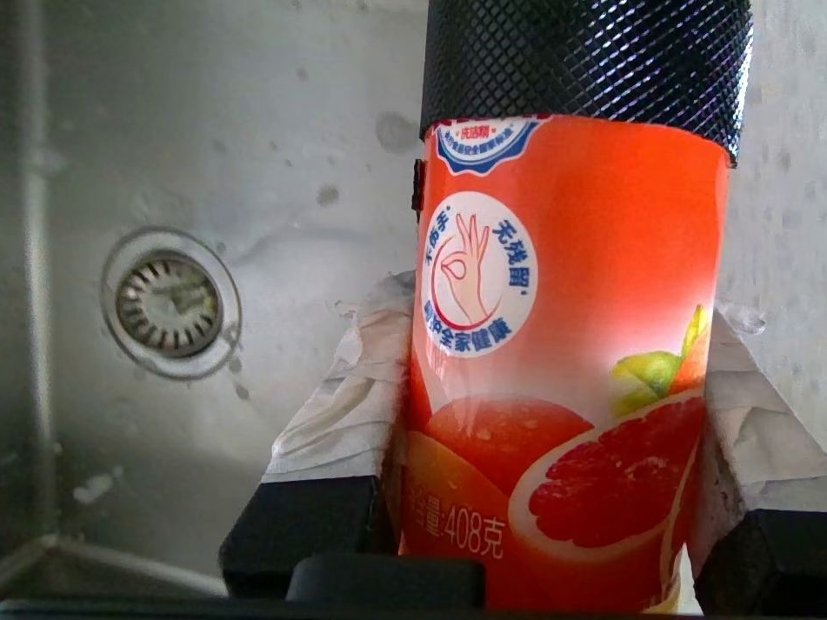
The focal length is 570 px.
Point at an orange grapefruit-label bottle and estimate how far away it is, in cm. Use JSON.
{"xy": [573, 203], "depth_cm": 8.6}
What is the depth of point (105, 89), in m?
0.399
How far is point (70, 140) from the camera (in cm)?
40.8
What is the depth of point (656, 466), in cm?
9.4
